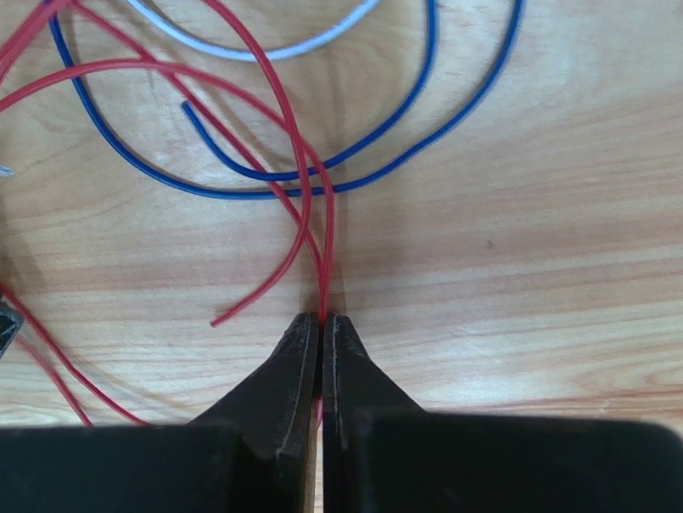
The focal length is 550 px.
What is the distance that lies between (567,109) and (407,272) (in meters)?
0.053

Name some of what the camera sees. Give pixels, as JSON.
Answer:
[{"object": "red cable", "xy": [327, 245]}]

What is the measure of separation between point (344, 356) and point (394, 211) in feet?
0.131

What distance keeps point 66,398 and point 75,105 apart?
0.098 meters

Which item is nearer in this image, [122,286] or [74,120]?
[74,120]

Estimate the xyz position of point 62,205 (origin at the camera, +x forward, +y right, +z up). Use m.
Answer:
(0.134, -0.070, 0.013)

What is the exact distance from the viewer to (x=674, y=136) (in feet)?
0.398

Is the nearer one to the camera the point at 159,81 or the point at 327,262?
the point at 159,81

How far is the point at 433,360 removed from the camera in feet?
0.519

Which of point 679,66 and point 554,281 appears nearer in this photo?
point 679,66

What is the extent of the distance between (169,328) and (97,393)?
39 millimetres

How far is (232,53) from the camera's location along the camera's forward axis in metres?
0.114

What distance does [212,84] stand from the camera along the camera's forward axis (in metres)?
0.117

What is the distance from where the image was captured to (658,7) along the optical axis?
108 mm

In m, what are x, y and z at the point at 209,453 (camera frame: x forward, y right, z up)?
(0.034, -0.008, -0.013)

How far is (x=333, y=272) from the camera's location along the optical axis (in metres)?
0.143

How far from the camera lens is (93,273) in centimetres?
14.5

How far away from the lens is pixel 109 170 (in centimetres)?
12.8
